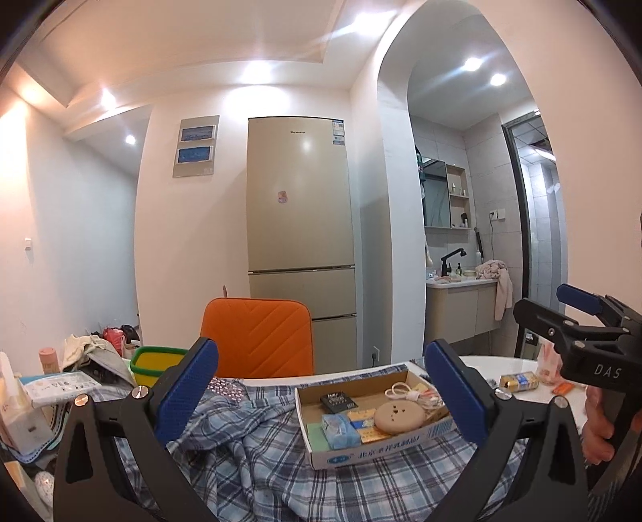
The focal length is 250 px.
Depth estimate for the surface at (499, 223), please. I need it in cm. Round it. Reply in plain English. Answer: From where the picture was taken, the surface at (499, 223) is about 174 centimetres away.
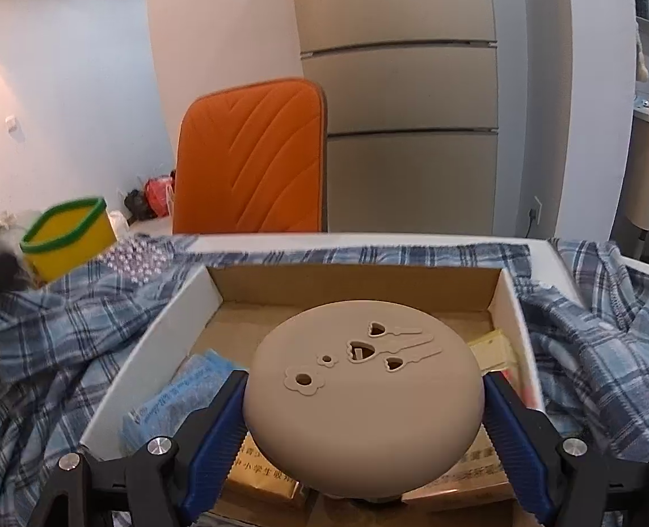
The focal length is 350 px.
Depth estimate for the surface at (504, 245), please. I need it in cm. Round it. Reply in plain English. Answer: From where the picture was taken, the surface at (504, 245) is about 32 centimetres away.
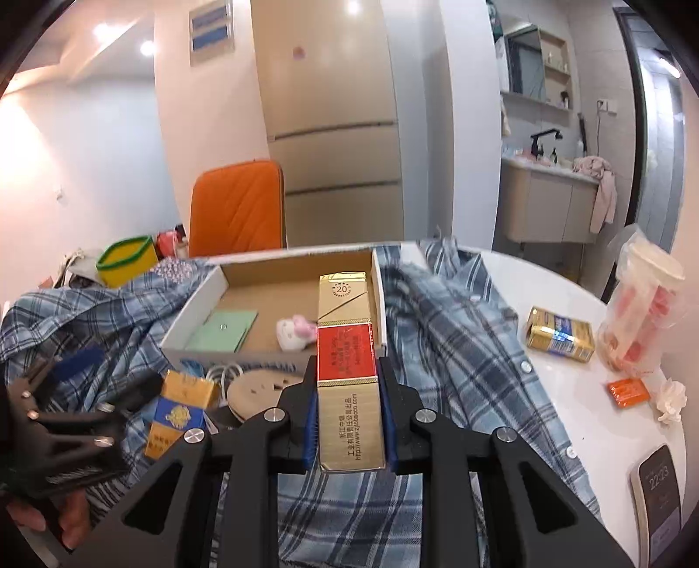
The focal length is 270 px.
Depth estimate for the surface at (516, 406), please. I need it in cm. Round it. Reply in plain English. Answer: From where the picture was taken, the surface at (516, 406) is about 16 centimetres away.
